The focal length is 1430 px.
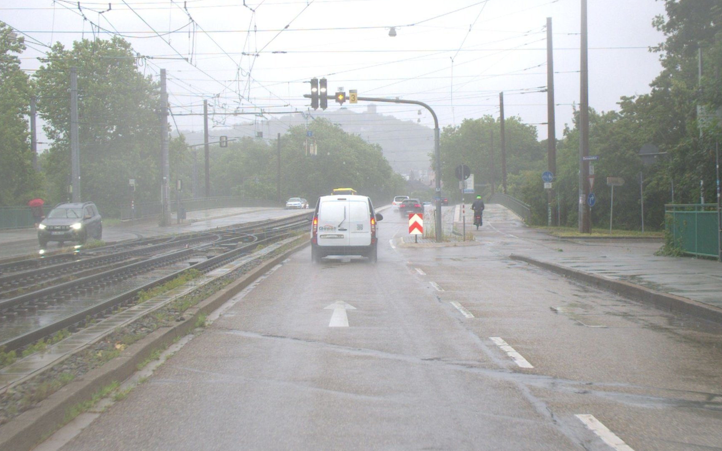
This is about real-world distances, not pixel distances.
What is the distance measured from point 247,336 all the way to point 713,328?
5.84 meters

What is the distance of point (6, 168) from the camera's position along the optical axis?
7855cm

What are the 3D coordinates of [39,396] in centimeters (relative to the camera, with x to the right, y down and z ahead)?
(-231, 123, 1031)

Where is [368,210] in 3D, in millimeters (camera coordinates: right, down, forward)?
(189, -391, 36946)

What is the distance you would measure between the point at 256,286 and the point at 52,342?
12563mm

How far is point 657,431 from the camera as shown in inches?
382

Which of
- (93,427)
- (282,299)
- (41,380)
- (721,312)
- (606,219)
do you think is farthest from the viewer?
(606,219)

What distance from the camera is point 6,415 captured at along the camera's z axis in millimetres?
9595

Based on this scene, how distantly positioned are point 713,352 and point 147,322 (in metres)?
6.39

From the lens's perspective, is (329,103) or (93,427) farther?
(329,103)

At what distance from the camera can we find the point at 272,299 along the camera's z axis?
2276cm

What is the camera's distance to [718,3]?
3651 cm

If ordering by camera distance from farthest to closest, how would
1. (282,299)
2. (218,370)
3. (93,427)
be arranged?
(282,299) > (218,370) > (93,427)

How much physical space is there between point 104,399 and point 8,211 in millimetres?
69526

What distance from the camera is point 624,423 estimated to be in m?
10.0

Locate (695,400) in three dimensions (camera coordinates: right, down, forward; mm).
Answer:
(2646, 1378, 11343)

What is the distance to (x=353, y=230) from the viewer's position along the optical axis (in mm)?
36864

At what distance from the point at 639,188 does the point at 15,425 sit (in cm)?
6688

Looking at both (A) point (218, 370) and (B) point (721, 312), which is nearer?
(A) point (218, 370)

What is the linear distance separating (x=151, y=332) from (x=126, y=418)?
15.8 ft

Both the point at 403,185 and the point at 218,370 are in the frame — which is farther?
the point at 403,185

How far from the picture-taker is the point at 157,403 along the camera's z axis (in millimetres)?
11009

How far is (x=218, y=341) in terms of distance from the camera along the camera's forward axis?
16.0m
